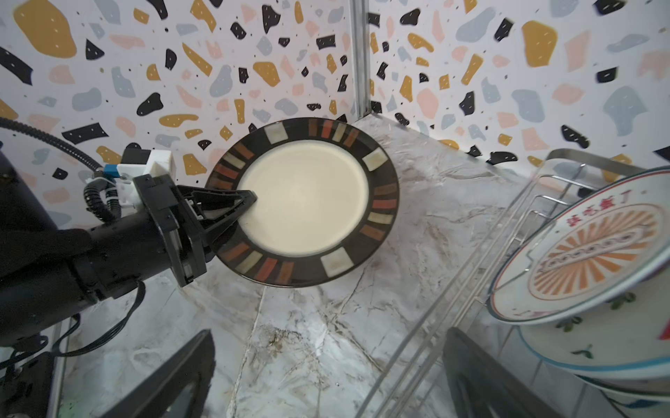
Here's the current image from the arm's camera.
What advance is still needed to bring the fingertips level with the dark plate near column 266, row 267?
11.9 centimeters
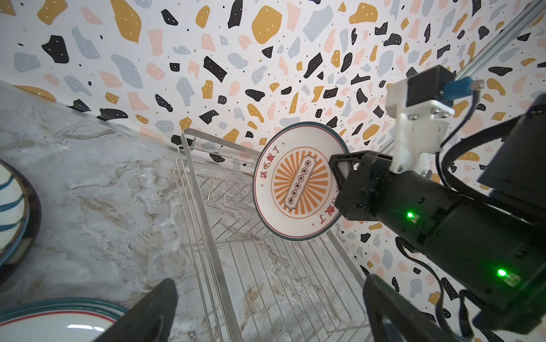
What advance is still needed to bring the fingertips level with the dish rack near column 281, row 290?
19.4 centimeters
